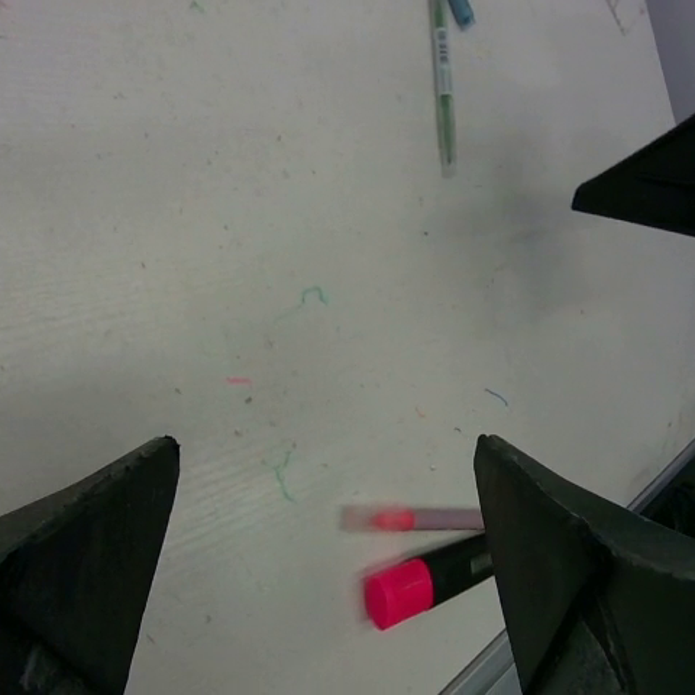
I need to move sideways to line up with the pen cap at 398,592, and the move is 1.0 in to the right.
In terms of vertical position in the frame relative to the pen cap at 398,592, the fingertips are further up.
